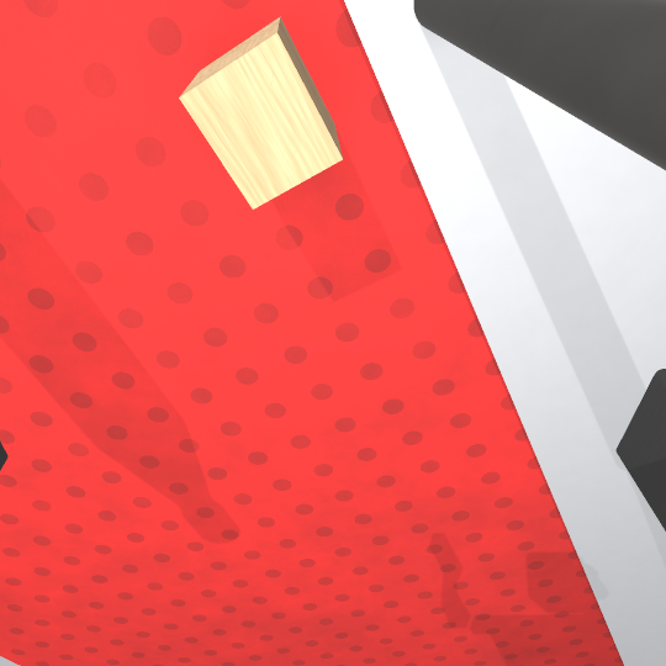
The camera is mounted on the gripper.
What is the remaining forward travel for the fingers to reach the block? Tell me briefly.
About 0.154m along the axis.
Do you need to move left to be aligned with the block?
Yes.
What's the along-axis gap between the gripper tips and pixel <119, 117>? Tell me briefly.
Approx. 0.207m.
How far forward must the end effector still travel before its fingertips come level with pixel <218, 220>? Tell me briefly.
0.208m or so.
